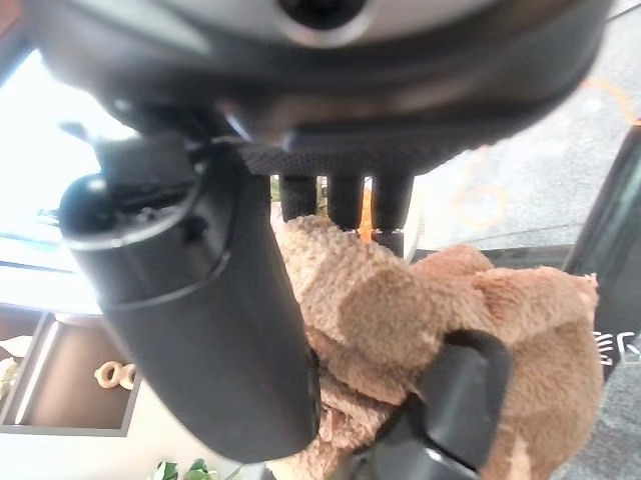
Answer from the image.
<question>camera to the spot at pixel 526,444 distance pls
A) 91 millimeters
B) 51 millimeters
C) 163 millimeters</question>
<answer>A)</answer>
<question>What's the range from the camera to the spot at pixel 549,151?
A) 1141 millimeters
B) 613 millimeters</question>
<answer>B)</answer>
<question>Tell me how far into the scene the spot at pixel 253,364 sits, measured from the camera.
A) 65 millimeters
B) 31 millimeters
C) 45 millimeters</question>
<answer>A)</answer>
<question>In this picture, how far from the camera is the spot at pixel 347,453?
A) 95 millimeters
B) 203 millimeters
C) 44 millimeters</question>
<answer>A)</answer>
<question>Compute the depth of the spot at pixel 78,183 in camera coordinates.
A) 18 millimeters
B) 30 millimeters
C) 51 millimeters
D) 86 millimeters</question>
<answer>C)</answer>
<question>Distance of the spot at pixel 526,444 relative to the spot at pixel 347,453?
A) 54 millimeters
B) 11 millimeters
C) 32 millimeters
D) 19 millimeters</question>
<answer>A)</answer>
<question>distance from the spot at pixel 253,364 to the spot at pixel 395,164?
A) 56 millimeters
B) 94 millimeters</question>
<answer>A)</answer>
